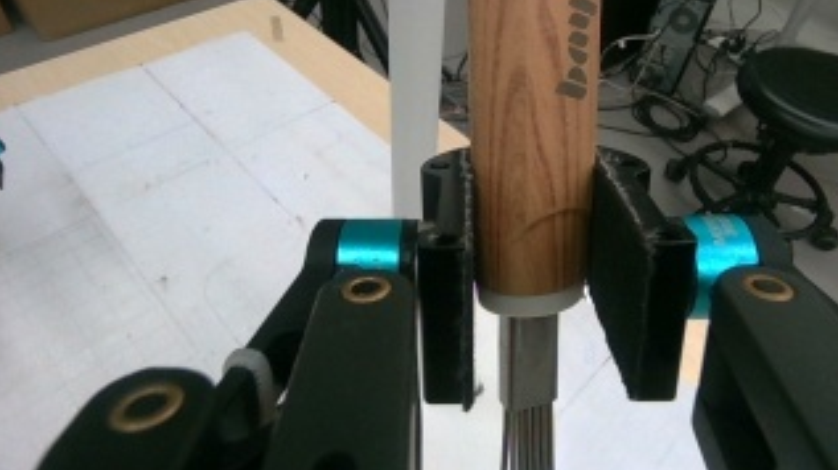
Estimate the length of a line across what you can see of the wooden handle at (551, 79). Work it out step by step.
Physical span ≈ 2.1 cm
Edge pixels: (471, 79), (596, 79)
Span in the image = 596 - 471 = 125 px
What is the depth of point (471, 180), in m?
0.106
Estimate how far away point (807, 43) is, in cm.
219.4
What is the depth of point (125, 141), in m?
0.574
